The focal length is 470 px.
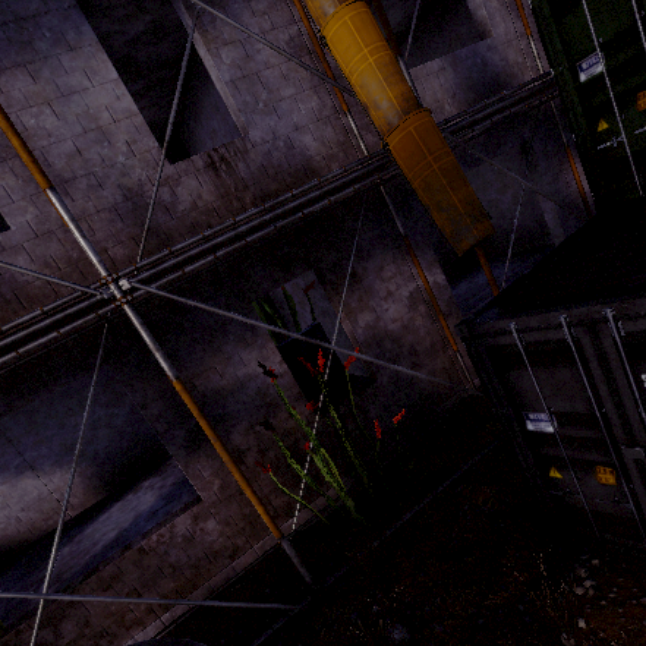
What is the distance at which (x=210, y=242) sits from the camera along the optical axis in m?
4.90

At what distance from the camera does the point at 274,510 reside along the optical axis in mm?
6765

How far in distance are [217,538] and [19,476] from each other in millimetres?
8884

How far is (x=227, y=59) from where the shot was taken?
6.82 m

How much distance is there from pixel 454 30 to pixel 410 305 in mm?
10892

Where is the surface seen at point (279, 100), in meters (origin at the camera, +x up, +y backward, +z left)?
(3.07, -7.05, 0.56)

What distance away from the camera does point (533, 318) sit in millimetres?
3576

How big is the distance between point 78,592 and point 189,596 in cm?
135

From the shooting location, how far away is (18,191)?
19.4 feet

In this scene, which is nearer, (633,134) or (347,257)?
(633,134)

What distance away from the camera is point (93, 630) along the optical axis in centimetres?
590

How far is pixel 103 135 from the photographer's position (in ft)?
20.5

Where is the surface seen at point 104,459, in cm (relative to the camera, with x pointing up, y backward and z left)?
(-385, -1331, 596)

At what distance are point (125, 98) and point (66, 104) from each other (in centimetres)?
65

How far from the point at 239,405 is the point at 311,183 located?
317cm

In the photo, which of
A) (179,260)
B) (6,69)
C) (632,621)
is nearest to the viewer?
(632,621)

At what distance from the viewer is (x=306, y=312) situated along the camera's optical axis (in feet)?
42.4

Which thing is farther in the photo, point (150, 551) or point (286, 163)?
point (286, 163)

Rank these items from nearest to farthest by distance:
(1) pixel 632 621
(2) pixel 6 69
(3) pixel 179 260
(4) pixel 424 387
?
1. (1) pixel 632 621
2. (3) pixel 179 260
3. (2) pixel 6 69
4. (4) pixel 424 387

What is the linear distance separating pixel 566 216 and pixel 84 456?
43.5ft

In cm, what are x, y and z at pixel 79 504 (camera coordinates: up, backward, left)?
(-503, -1304, 655)

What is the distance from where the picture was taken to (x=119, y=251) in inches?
246

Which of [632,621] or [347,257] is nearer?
[632,621]
